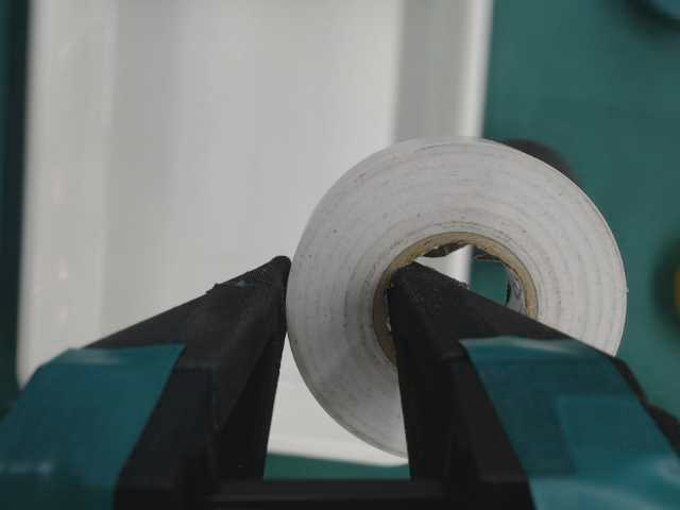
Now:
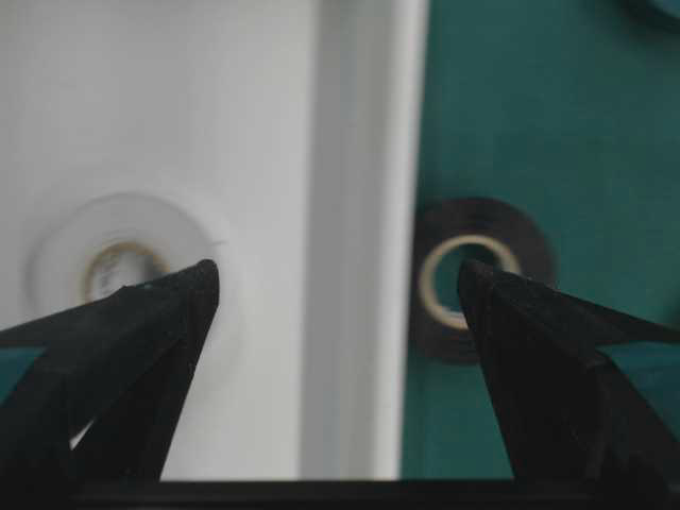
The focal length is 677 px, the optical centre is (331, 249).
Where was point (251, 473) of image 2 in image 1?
hidden
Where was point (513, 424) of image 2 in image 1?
on the gripper
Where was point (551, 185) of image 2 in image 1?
[573, 143]
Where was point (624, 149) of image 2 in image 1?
[630, 119]
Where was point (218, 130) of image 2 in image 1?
[321, 81]
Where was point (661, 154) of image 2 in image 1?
[658, 126]
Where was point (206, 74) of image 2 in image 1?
[316, 38]
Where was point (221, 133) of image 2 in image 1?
[323, 84]
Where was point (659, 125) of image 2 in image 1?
[658, 104]
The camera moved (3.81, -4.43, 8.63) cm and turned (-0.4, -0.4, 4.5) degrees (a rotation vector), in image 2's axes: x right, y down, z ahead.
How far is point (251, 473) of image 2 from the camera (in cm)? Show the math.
Match in image 1: hidden, so can't triangulate
Estimated depth ≈ 30.2 cm
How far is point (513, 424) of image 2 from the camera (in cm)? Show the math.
Match in image 1: it moves with the camera, so can't triangulate
Estimated depth ≈ 13.3 cm
